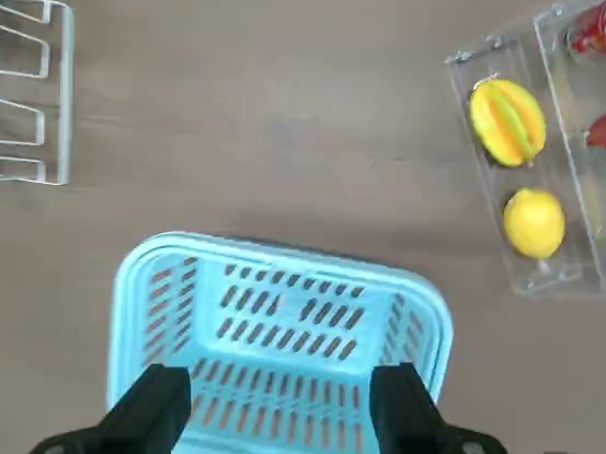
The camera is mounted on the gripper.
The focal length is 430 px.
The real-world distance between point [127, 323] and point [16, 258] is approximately 30.8 cm.
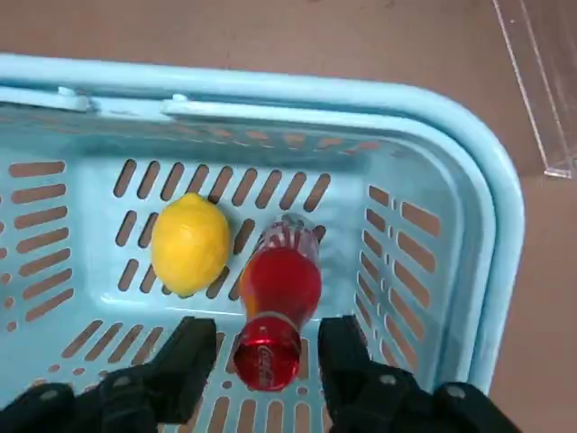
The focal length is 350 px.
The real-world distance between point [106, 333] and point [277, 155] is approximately 22.0 cm.
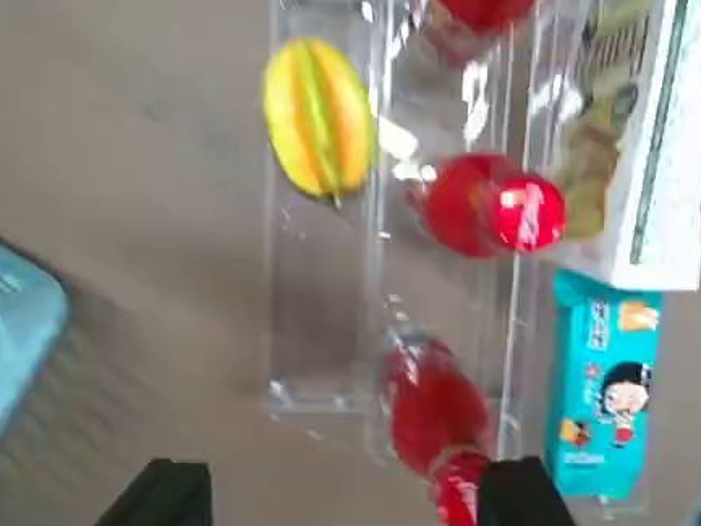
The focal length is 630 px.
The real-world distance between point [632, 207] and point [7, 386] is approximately 30.1 cm.
